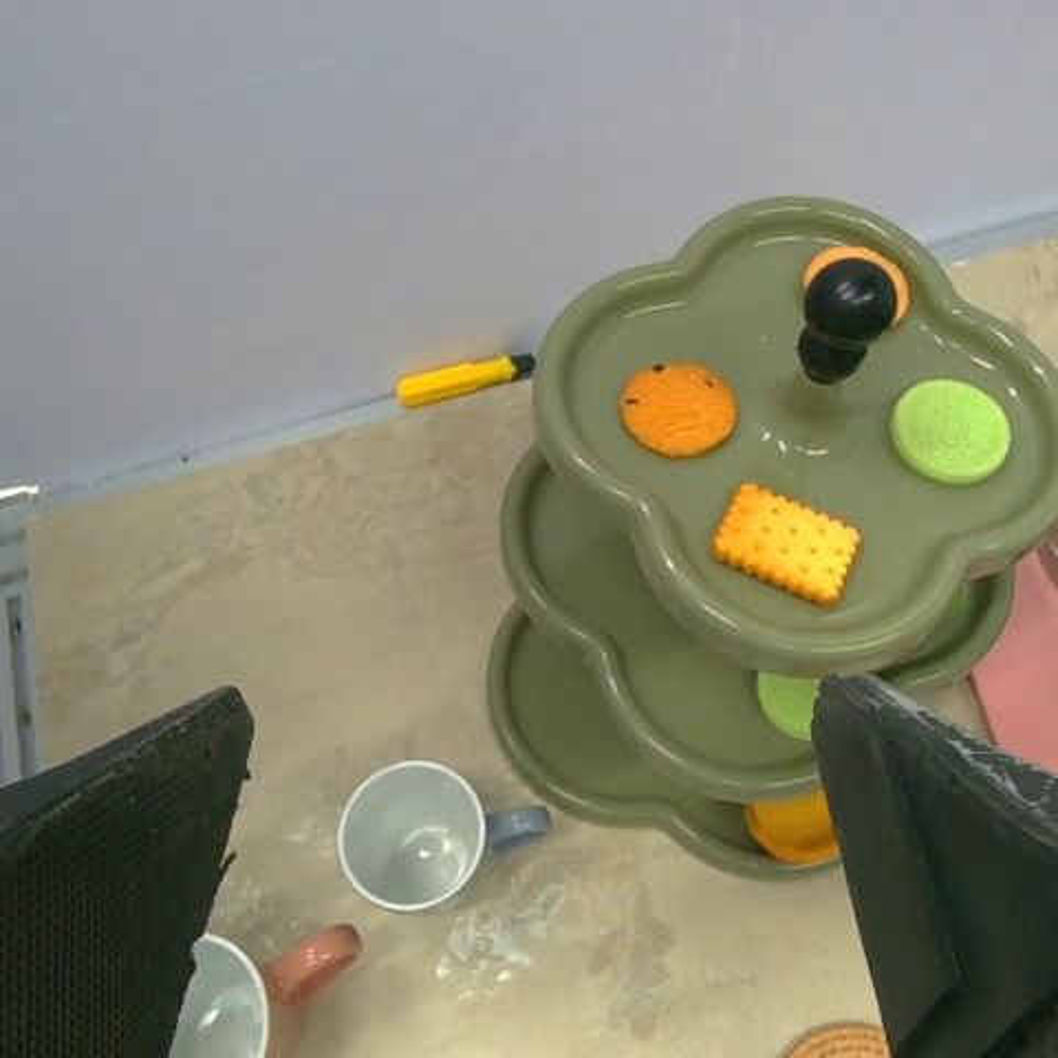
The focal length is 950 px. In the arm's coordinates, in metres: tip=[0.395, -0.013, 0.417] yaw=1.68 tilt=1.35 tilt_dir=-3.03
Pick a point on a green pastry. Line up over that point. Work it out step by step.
Green pastry: pixel (948, 430)
Where the gripper would land: (574, 965)
Error right in the image ~ 0.140 m
Error up in the image ~ 0.159 m
Image right, in the arm's axes = (cos(yaw), sin(yaw)) = (cos(1.68), sin(1.68)) = (-0.109, 0.994)
Image up, in the arm's axes = (-sin(yaw), cos(yaw)) = (-0.994, -0.109)
Move = error right * image right + error up * image up = 0.140 * (-0.109, 0.994) + 0.159 * (-0.994, -0.109) = (-0.173, 0.122) m
New position = tip + move = (0.395, -0.013) + (-0.173, 0.122) = (0.222, 0.109) m
Distance to move = sqrt((-0.173)**2 + 0.122**2) = 0.212 m
Already lined up (within 0.02 m)? 0.212 >= 0.02, so no
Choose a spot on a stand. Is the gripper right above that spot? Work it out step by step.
Stand: pixel (970, 331)
Where the gripper would land: (574, 965)
Error right in the image ~ 0.156 m
Error up in the image ~ 0.205 m
Image right, in the arm's axes = (cos(yaw), sin(yaw)) = (cos(1.68), sin(1.68)) = (-0.109, 0.994)
Image up, in the arm's axes = (-sin(yaw), cos(yaw)) = (-0.994, -0.109)
Move = error right * image right + error up * image up = 0.156 * (-0.109, 0.994) + 0.205 * (-0.994, -0.109) = (-0.221, 0.133) m
New position = tip + move = (0.395, -0.013) + (-0.221, 0.133) = (0.174, 0.120) m
Distance to move = sqrt((-0.221)**2 + 0.133**2) = 0.258 m
Lined up (within 0.02 m)? 0.258 >= 0.02, so no
